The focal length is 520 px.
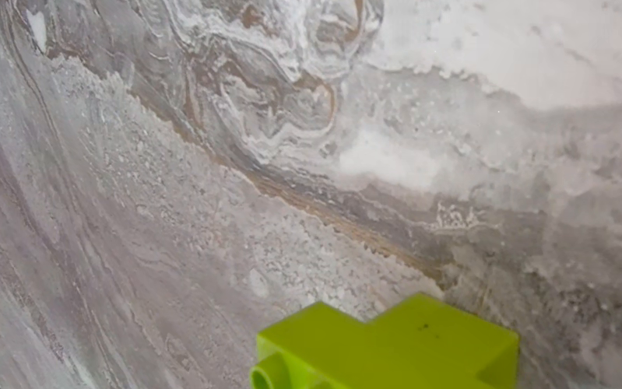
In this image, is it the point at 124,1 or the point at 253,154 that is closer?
the point at 253,154

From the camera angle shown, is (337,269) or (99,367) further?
(99,367)

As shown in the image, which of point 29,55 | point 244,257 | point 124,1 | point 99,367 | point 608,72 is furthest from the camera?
point 99,367

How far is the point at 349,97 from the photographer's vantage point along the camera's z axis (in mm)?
140

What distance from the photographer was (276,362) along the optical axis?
11.8cm

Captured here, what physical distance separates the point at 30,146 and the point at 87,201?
0.231 feet

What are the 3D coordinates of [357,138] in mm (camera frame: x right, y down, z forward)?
(14, -14, 141)

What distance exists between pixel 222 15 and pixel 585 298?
0.13 metres

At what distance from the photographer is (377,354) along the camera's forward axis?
11.0 centimetres

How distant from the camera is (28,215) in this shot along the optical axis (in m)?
0.40

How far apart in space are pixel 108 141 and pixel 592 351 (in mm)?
229

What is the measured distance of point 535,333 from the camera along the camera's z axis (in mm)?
110

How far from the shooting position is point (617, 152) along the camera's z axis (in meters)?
0.09

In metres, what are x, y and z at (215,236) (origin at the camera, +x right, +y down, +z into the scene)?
(-0.034, 0.016, 0.214)

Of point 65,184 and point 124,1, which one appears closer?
point 124,1

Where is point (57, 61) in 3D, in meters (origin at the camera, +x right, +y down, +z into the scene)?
(-0.114, -0.057, 0.289)

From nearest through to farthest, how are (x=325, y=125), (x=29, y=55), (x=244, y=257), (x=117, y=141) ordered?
1. (x=325, y=125)
2. (x=244, y=257)
3. (x=117, y=141)
4. (x=29, y=55)

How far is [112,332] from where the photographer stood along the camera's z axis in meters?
0.34

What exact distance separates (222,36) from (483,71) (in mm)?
97

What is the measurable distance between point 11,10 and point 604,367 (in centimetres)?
32.6

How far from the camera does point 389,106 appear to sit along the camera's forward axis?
13.0cm

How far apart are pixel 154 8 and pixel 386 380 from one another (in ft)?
0.51

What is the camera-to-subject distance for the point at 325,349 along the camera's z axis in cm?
11.4
